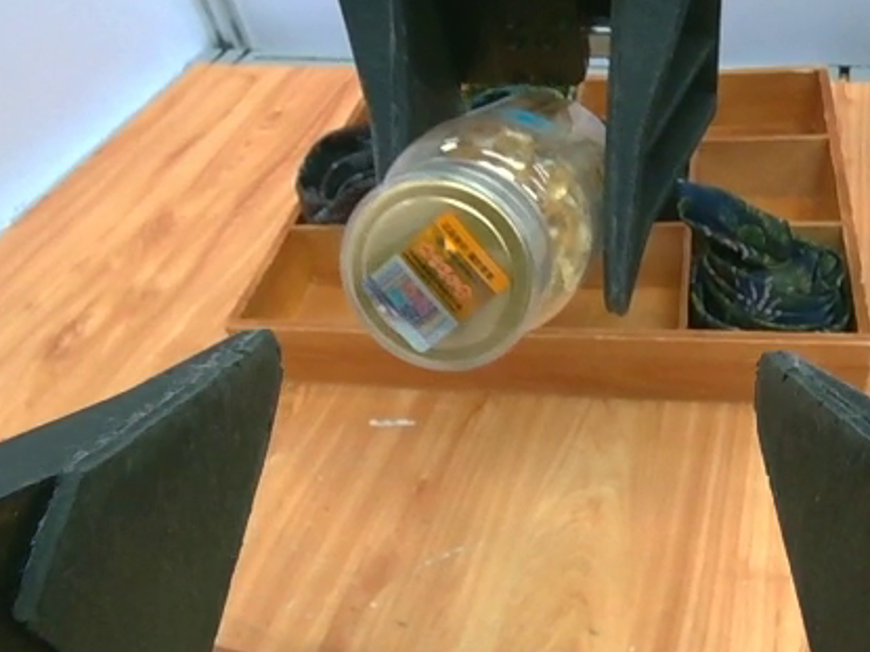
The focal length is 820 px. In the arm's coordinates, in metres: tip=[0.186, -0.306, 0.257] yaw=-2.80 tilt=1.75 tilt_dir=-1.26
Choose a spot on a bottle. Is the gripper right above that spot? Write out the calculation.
Bottle: at (464, 250)
Spot straight below the gripper: below the image
Error right in the image ≈ -0.007 m
Error up in the image ≈ 0.013 m
Image right, in the arm's axes = (cos(yaw), sin(yaw)) = (cos(-2.80), sin(-2.80)) = (-0.942, -0.335)
Image up, in the arm's axes = (-sin(yaw), cos(yaw)) = (0.335, -0.942)
Move = error right × image right + error up × image up = -0.007 × (-0.942, -0.335) + 0.013 × (0.335, -0.942) = (0.011, -0.010) m
Target = tip + move = (0.186, -0.306) + (0.011, -0.010) = (0.197, -0.316) m
Length of the move = √(0.011² + (-0.010)²) = 0.015 m
Lined up (within 0.02 m)? 0.015 < 0.02, so yes
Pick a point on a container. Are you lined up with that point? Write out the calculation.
Container: at (497, 219)
Spot straight below the gripper: below the image
Error right in the image ≈ 0.001 m
Error up in the image ≈ 0.017 m
Image right, in the arm's axes = (cos(yaw), sin(yaw)) = (cos(-2.80), sin(-2.80)) = (-0.942, -0.335)
Image up, in the arm's axes = (-sin(yaw), cos(yaw)) = (0.335, -0.942)
Move = error right × image right + error up × image up = 0.001 × (-0.942, -0.335) + 0.017 × (0.335, -0.942) = (0.005, -0.016) m
Target = tip + move = (0.186, -0.306) + (0.005, -0.016) = (0.191, -0.322) m
Length of the move = √(0.005² + (-0.016)²) = 0.017 m
Lined up (within 0.02 m)? 0.017 < 0.02, so yes
